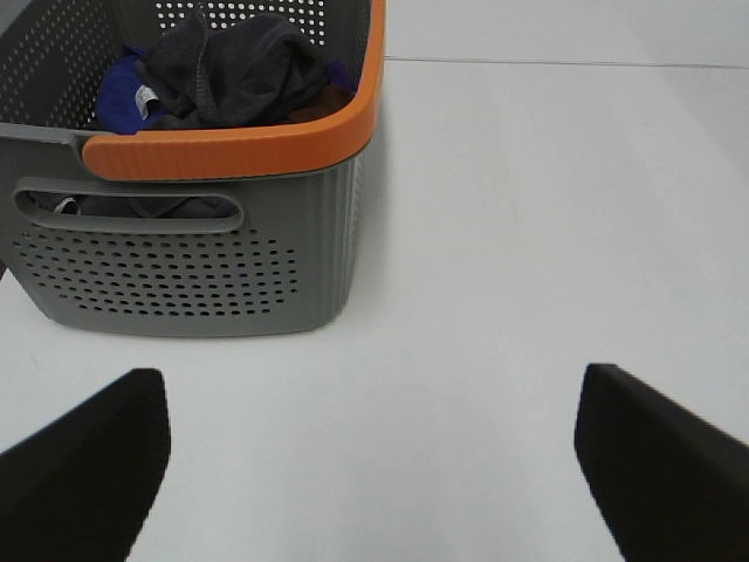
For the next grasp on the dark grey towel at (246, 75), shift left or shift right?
Should be left.

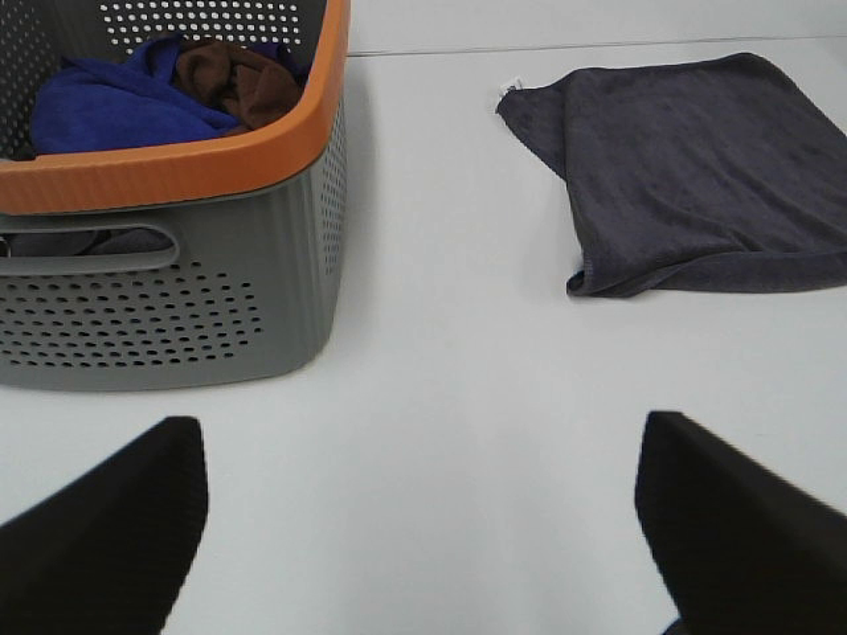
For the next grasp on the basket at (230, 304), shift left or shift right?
Should be left.

